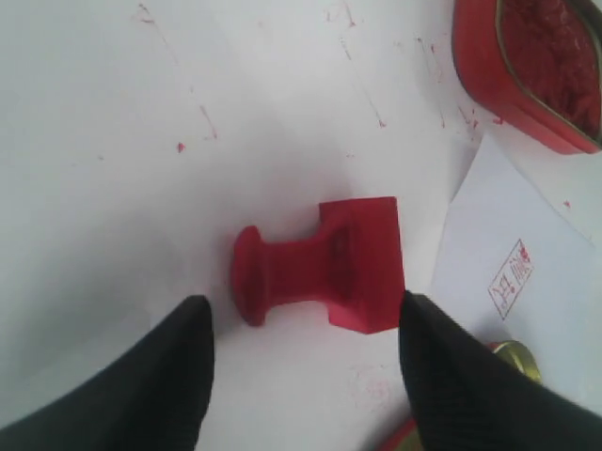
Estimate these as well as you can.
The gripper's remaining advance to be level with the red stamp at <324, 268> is 3.5 cm.
